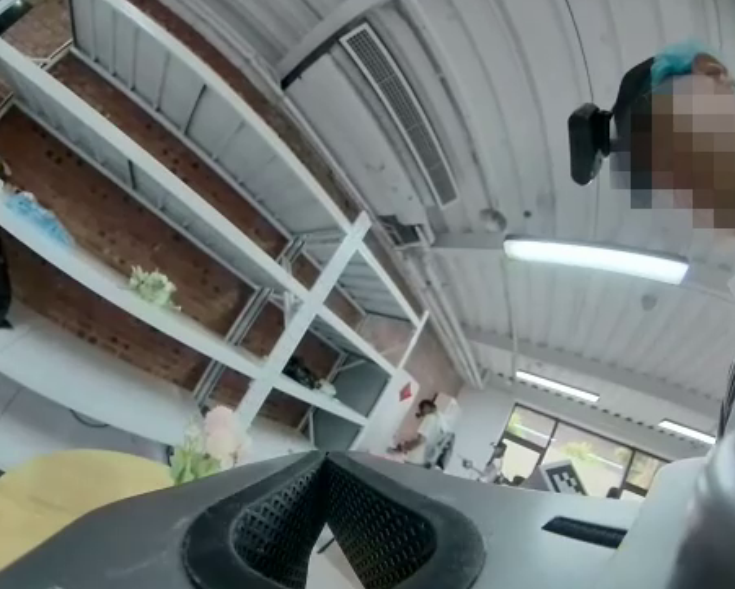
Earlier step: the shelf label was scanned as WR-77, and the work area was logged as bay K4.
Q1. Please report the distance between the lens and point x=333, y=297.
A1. About 2.10 m from the camera.

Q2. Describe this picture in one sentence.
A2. A tilted wide-angle view from a gripper shows a large room with white-framed shelving against a brick wall, some flowers, a ribbed ceiling with lights, and a person with a blurred face at the upper right.

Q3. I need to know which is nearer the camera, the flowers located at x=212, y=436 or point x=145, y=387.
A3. The nearer one is the flowers located at x=212, y=436.

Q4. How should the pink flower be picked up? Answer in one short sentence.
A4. Grip it lightly by the stem so the petals don't get crushed.

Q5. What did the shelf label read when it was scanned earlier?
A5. It read WR-77.

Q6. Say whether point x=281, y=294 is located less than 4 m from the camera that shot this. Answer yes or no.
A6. yes

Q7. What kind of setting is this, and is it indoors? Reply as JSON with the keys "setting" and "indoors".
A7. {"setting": "large room with metal-framed shelving and ceiling lights", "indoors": true}

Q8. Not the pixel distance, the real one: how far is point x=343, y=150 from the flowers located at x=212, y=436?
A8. It's about 1.93 m.

